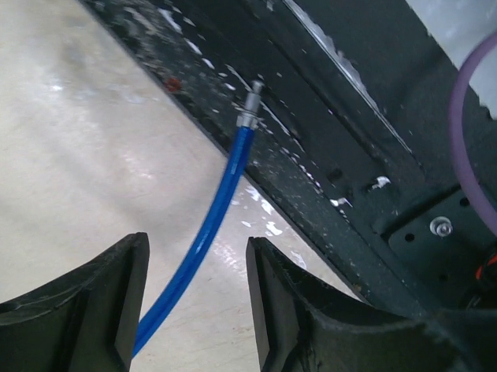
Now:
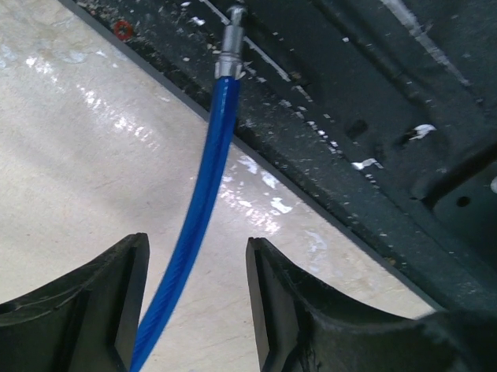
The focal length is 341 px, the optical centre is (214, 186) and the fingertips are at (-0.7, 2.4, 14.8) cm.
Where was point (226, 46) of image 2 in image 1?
[248, 106]
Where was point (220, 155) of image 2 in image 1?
[233, 181]
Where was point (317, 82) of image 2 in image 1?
[308, 138]
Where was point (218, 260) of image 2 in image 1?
[219, 270]
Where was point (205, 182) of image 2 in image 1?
[221, 197]
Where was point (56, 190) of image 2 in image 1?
[98, 196]
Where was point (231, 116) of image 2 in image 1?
[245, 154]
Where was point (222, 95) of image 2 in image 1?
[241, 138]
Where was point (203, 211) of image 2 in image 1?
[216, 221]
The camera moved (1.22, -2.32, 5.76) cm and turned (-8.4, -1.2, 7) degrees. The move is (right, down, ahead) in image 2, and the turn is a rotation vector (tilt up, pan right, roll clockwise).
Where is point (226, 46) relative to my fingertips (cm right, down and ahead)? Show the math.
Same point in image 1: (248, 106)
Lens distortion: small
With the camera's turn undone = (248, 106) rotated by (8.4, 1.2, -7) degrees = (243, 47)
Shift in x = 243 - 226 = 17 px
Pixels from centre = 243 - 214 = 29 px
Depth = (focal length * move right - pixels from centre * move ahead) / shift = (341 * 1.22 - 29 * 5.76) / 17 = (416.02 - 167.04) / 17 = 248.98 / 17 = 14.6 cm
Right of the camera = (x - centre x) * depth / focal length = (226 - 214) * 14.6 / 341 = 0.5 cm
Down from the camera = (y - centre y) * depth / focal length = (46 - 186) * 14.6 / 341 = -6.0 cm
Offset = (right, down, depth) - fingertips = (0.5, -6.0, 14.6) - (-0.7, 2.4, 14.8) = (1.2, -8.4, -0.2) cm
Would closing now pinch that exact spot? no
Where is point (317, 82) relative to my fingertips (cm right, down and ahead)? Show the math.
Same point in image 1: (308, 138)
Lens distortion: small
With the camera's turn undone = (308, 138) rotated by (8.4, 1.2, -7) degrees = (309, 73)
Shift in y = 73 - 82 = -9 px, too small to triangulate
Depth: about 16.5 cm
Right of the camera = (x - centre x) * depth / focal length = (317 - 214) * 16.5 / 341 = 5.0 cm
Down from the camera = (y - centre y) * depth / focal length = (82 - 186) * 16.5 / 341 = -5.0 cm
Offset = (right, down, depth) - fingertips = (5.0, -5.0, 16.5) - (-0.7, 2.4, 14.8) = (5.7, -7.4, 1.7) cm
Would closing now pinch that exact spot? no
